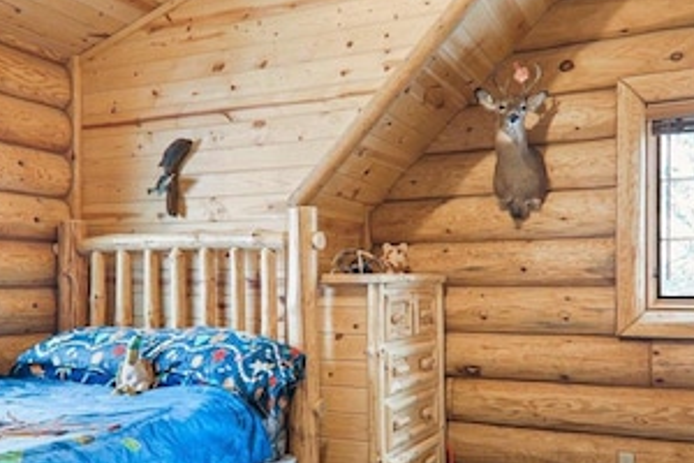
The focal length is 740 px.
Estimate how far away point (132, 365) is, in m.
2.924
